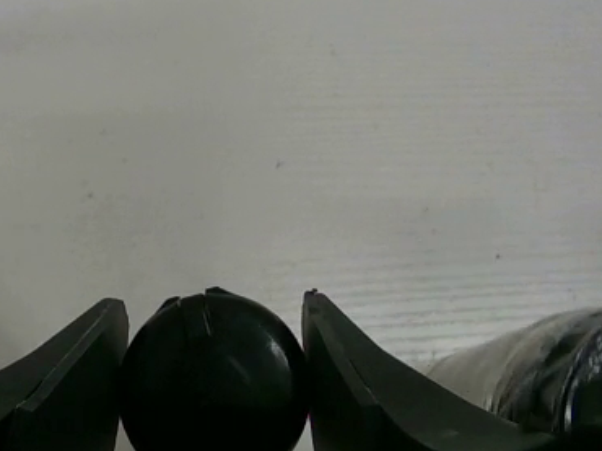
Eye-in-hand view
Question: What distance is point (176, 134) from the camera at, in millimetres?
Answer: The camera is 268 millimetres from point (176, 134).

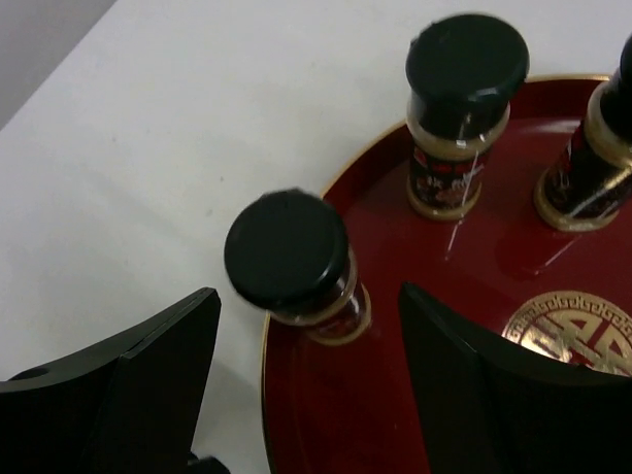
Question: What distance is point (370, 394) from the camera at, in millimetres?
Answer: The camera is 205 millimetres from point (370, 394).

